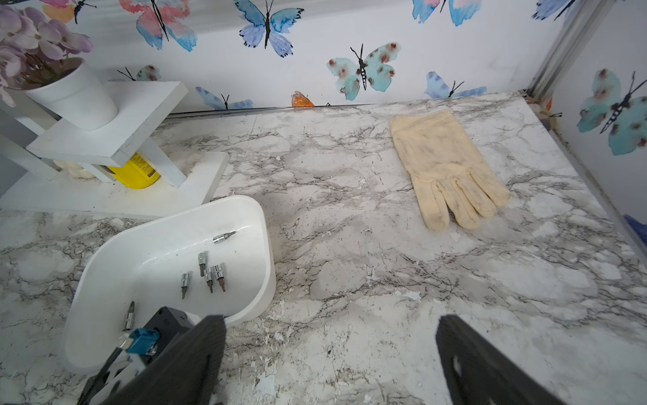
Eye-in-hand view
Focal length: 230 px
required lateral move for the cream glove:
Right
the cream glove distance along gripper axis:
28.3cm
